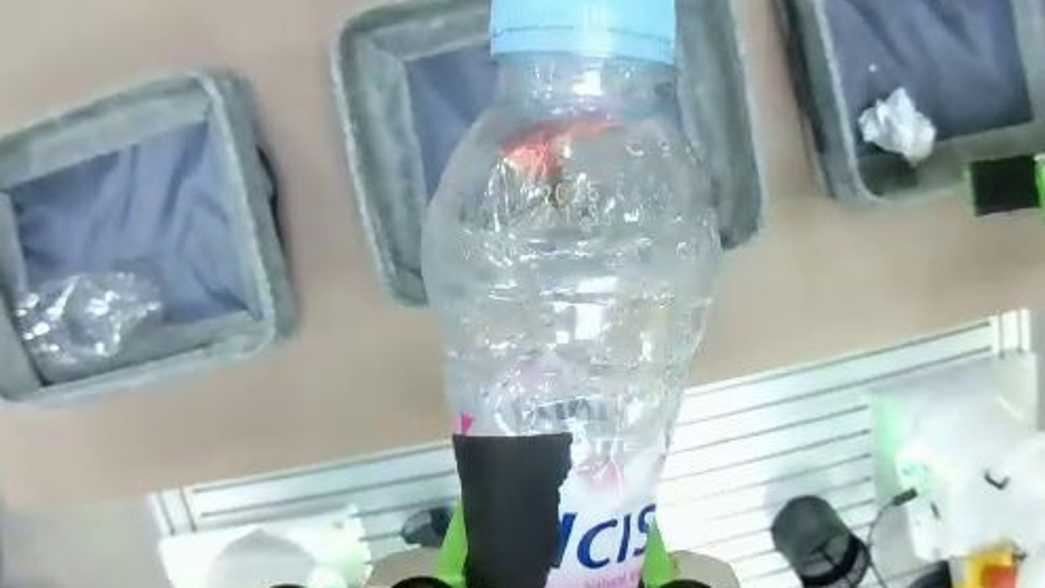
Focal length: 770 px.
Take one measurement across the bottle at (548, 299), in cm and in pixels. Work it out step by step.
Actual span ≈ 4.3 cm
Edge pixels: (424, 268), (700, 337)
Span in the image = √((700 − 424)² + (337 − 268)²) = 284 px
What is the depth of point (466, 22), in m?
0.559
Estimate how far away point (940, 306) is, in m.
0.620
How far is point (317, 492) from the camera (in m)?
0.794
